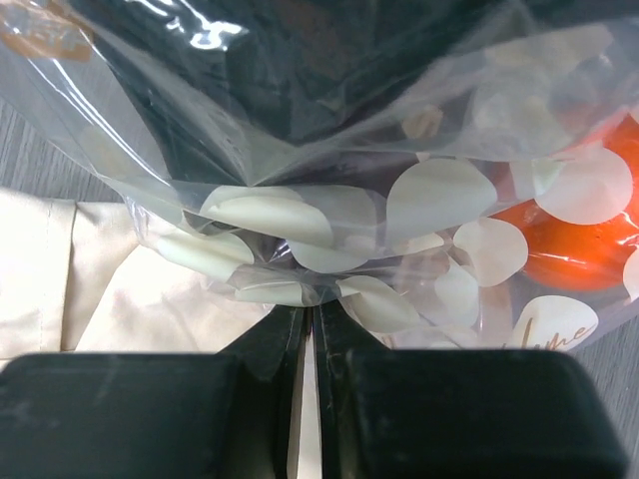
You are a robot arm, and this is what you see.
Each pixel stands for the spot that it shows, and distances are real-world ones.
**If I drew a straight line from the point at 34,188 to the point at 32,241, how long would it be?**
About 50 millimetres.

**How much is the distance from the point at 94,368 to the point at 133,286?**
About 149 millimetres.

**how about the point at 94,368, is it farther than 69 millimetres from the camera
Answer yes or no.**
No.

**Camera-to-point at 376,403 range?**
About 35 millimetres.

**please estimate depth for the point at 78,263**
About 170 millimetres.

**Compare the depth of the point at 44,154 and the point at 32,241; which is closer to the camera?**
The point at 32,241.

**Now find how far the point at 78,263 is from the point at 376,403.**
About 173 millimetres.

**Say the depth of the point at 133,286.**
About 170 millimetres.

